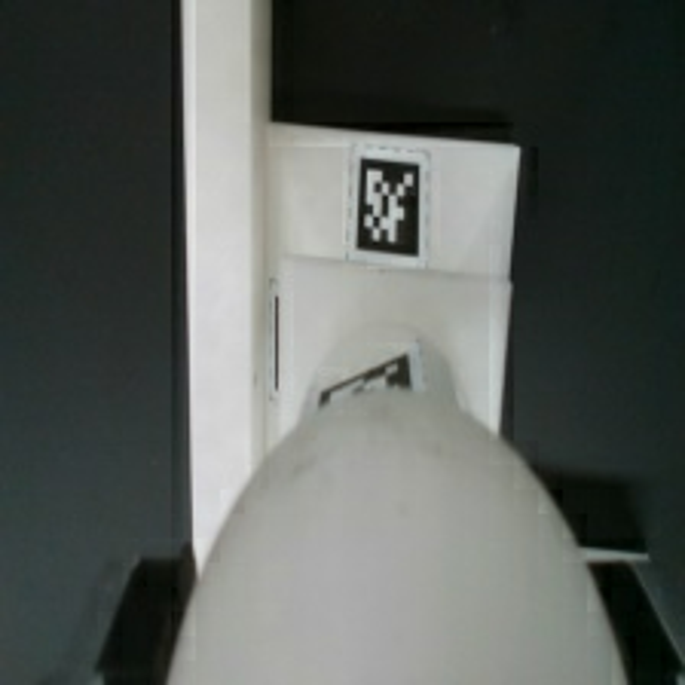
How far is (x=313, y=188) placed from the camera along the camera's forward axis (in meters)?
0.167

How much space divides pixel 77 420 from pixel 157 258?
5.3 cm

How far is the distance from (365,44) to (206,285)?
72mm

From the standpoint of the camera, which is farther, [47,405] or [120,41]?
[47,405]

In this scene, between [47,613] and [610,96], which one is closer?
[610,96]

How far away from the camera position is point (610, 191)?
173mm

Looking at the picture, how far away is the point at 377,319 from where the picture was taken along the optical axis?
11.9 centimetres

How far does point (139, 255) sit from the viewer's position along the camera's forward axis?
186 mm

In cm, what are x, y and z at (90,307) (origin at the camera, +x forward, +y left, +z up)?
(19.0, 10.1, 0.7)

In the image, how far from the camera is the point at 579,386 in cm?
18.5

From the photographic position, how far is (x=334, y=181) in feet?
0.544

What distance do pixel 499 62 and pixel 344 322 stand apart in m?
0.089

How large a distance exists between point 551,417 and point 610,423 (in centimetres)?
2.2

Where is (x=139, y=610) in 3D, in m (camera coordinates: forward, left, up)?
(0.076, 0.032, -0.024)

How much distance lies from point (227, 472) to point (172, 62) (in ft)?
0.279

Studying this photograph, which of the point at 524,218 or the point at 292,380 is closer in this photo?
the point at 292,380

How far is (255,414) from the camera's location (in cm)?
16.7

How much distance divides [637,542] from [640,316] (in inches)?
2.07

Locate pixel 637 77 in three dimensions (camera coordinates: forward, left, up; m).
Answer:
(0.167, -0.100, 0.050)

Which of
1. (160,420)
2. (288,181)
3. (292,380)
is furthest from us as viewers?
(160,420)

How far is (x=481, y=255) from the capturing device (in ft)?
0.539

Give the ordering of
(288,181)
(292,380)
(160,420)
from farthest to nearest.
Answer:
1. (160,420)
2. (288,181)
3. (292,380)

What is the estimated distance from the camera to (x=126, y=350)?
192mm
